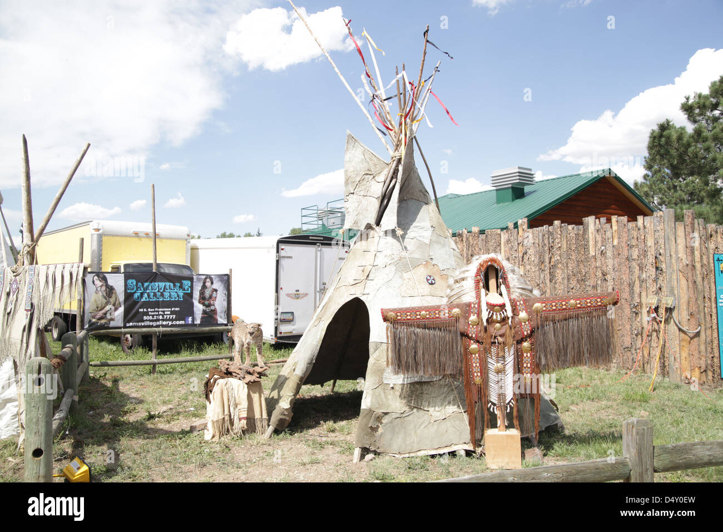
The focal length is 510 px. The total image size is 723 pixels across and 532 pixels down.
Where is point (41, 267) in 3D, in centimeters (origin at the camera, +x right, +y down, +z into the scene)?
(-350, 2, 554)

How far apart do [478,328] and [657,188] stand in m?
19.2

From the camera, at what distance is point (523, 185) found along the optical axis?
17.5 meters

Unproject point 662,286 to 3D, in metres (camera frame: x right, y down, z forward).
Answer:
(4.95, 0.34, 8.30)

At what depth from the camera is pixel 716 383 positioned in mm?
7805

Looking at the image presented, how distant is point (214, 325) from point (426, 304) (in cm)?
696

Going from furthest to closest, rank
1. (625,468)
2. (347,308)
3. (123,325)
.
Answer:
1. (123,325)
2. (347,308)
3. (625,468)

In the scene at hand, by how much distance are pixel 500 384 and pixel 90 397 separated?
6658mm

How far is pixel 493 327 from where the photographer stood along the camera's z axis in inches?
190

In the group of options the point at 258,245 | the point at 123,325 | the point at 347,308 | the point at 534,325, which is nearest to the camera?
the point at 534,325

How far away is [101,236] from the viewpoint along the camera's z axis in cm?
1322

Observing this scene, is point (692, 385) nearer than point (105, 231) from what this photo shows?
Yes

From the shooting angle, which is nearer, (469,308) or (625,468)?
(625,468)

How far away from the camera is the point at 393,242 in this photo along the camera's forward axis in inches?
247

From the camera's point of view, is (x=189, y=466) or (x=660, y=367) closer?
(x=189, y=466)

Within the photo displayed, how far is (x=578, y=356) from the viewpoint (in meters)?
4.86

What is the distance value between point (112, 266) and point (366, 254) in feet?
31.4

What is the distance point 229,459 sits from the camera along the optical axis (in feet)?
18.0

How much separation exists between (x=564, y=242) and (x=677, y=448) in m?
6.63

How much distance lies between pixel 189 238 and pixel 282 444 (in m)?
10.6

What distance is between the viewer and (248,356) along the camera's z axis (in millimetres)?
7172
